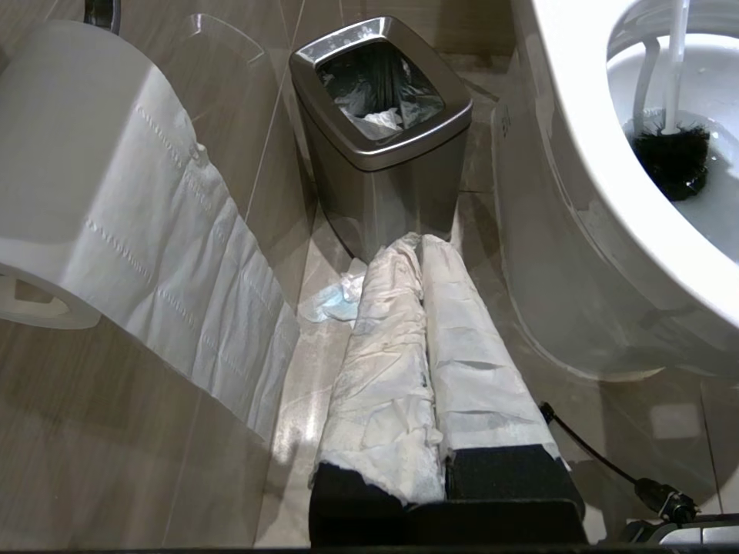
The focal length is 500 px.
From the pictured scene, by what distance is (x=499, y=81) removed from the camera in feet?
3.653

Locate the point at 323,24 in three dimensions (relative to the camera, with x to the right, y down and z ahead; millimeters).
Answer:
(-79, -439, 869)

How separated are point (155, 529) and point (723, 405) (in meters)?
0.792

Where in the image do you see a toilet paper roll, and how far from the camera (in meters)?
(51,176), 0.168 meters

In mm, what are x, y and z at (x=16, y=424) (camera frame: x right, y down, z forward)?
(-189, 79, 264)

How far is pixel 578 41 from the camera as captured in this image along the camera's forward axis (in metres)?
0.474

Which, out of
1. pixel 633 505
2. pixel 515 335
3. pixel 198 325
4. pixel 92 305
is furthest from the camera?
pixel 515 335

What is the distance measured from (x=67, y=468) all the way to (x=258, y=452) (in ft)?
1.263

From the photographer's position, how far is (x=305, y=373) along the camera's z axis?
77.7cm

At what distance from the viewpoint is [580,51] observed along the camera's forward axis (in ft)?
1.537

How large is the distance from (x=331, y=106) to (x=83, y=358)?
0.436m

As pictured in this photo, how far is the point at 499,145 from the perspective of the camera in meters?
0.936

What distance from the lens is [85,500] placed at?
0.325m

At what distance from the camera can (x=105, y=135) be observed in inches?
7.30

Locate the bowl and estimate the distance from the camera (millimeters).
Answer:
[567,139], 434 millimeters

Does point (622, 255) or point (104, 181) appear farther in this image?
point (622, 255)

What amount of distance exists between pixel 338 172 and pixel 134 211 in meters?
0.485

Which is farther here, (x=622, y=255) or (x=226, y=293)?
(x=622, y=255)

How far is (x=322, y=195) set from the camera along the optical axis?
0.794 meters
